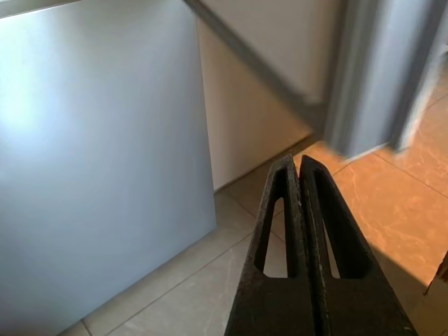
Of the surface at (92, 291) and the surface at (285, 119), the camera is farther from the surface at (285, 119).
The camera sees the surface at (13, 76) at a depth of 60.7 centimeters.
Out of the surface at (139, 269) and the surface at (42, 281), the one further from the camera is the surface at (139, 269).
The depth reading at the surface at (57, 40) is 61.8 centimeters.
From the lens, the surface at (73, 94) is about 68.1 centimeters away.
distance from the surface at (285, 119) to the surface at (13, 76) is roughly 83.9 centimeters
